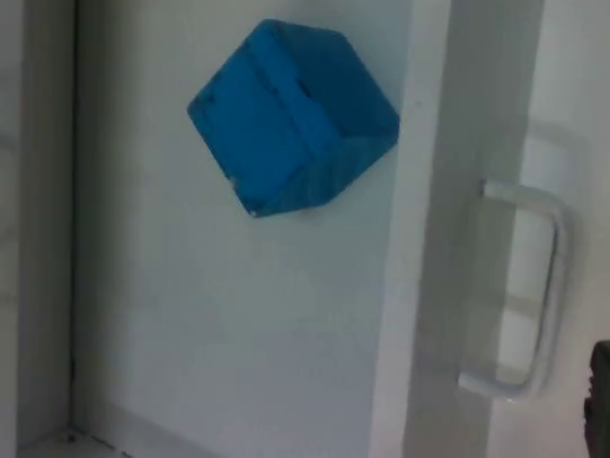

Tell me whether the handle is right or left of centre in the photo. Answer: right
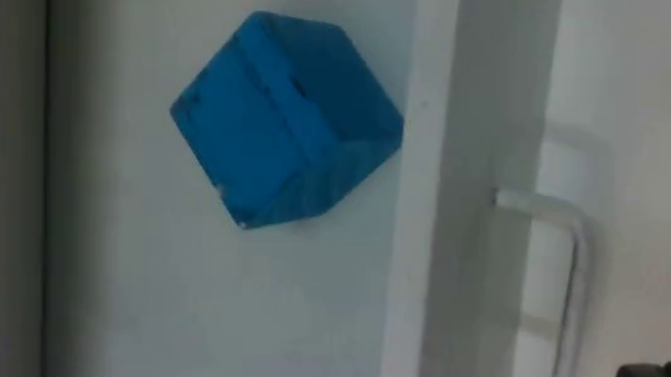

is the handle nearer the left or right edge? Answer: right
